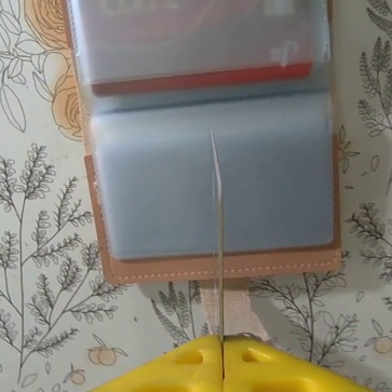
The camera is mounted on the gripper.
<question>Does the camera see the thin credit card near 220,246 from a shorter distance than the surface at 122,379?</question>
<answer>nope</answer>
<question>Guess how far the card holder near 150,186 is from the lens. I need it in centimeters.</question>
<answer>About 17.4 cm.</answer>
<question>Any idea how far the surface at 145,126 is from the card holder near 150,186? I need it in centimeters.</question>
<answer>The distance is about 2.4 cm.</answer>
<question>Is the surface at 42,315 set back farther from the camera than the surface at 127,96?</question>
<answer>yep</answer>
